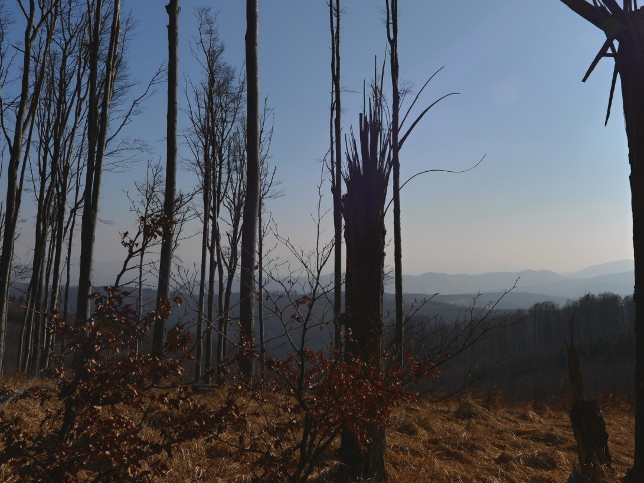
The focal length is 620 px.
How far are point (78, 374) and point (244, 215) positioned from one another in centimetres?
583

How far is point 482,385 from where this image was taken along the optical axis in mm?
18367

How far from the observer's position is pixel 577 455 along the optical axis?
667cm

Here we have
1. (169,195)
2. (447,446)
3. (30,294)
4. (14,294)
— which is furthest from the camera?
(14,294)

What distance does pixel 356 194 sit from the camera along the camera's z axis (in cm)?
502

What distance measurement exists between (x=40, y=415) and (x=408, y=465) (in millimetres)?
3235

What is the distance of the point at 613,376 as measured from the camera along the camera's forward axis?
34027 mm

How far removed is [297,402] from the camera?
345 centimetres

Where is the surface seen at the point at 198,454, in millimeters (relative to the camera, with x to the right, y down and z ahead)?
(-956, 1674, 5437)

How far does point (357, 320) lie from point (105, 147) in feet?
33.0

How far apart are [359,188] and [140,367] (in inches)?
109

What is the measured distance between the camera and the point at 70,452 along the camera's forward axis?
2488mm

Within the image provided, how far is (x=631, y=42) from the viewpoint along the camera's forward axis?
2.97 meters

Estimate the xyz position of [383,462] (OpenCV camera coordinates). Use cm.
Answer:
(50, 164, 494)

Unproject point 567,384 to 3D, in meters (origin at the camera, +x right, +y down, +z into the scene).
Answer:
(9.77, 5.51, 24.50)

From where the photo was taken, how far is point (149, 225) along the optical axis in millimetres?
2795

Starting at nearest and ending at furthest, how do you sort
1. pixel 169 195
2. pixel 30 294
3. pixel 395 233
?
pixel 169 195 → pixel 395 233 → pixel 30 294

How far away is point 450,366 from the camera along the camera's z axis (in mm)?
18748

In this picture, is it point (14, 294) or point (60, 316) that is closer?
point (60, 316)

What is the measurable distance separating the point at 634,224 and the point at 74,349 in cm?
255

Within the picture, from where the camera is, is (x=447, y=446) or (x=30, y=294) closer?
(x=447, y=446)

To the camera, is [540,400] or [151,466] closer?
[151,466]

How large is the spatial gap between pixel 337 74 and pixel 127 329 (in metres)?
11.6
